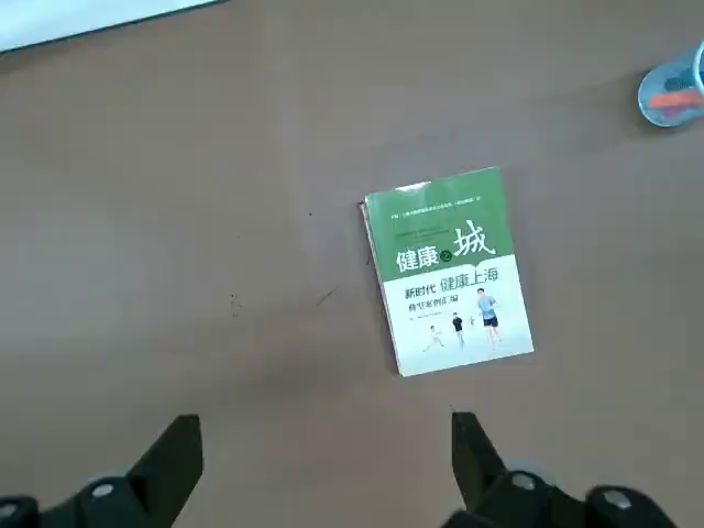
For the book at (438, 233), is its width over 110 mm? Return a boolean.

true

